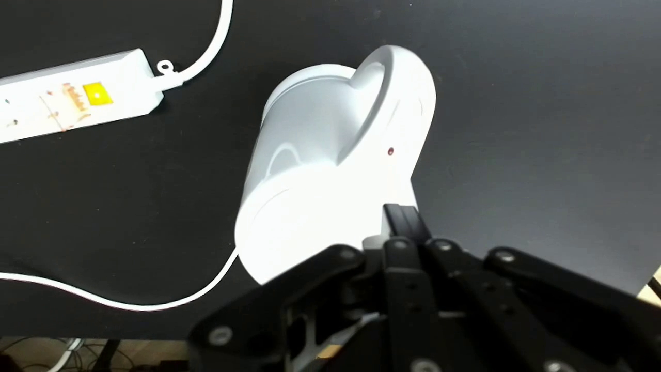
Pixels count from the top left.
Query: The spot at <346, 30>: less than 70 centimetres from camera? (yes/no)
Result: yes
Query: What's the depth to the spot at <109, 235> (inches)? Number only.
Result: 18.6
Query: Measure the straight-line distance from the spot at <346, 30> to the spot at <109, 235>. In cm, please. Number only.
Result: 37.7
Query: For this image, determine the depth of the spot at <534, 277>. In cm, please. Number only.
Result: 11.0
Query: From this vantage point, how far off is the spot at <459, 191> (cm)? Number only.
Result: 44.3
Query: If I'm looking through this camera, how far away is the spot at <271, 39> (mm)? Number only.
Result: 341
